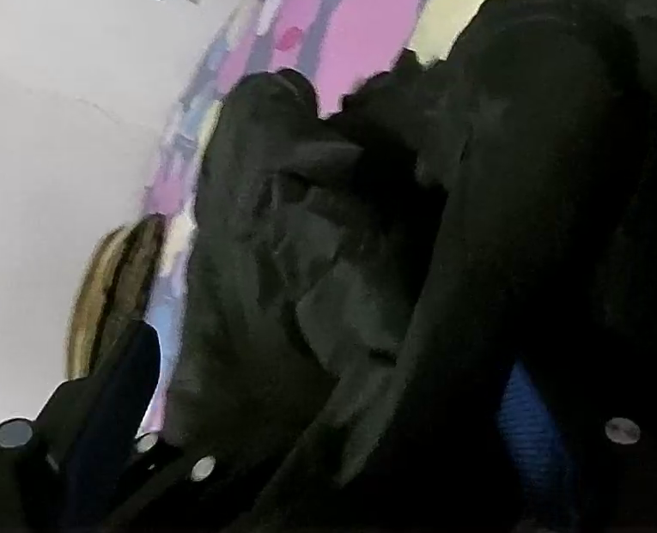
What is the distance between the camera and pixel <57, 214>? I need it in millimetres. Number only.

1234

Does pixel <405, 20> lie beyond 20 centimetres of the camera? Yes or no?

yes

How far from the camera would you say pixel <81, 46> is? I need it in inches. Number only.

41.9

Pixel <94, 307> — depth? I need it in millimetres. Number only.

853

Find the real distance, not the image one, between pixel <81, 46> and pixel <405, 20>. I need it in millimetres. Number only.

1002

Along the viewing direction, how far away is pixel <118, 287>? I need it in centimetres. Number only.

84.0

